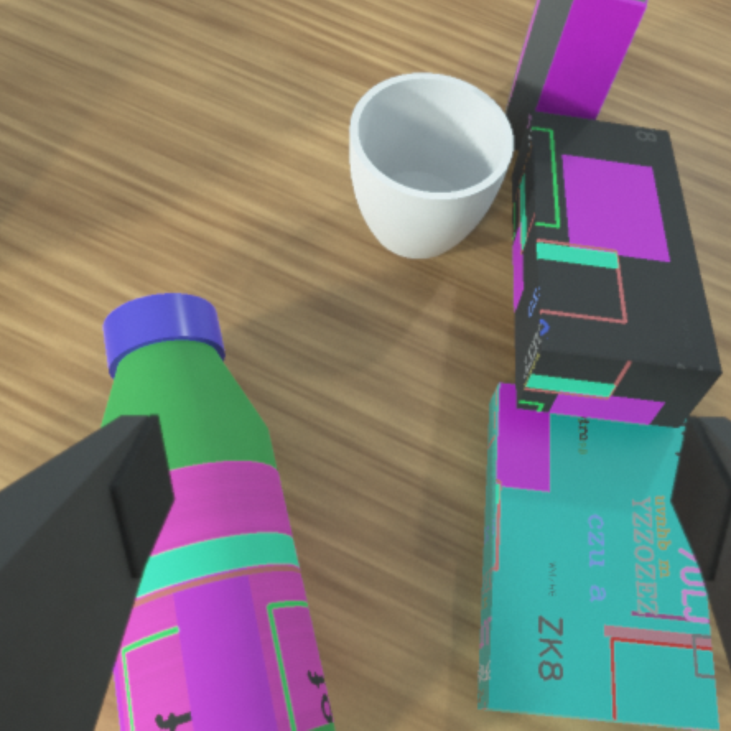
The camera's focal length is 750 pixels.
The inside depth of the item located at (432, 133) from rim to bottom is 0.037 meters.
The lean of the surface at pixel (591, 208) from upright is 81 degrees.
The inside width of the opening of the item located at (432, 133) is 0.044 meters.
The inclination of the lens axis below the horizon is 65 degrees.
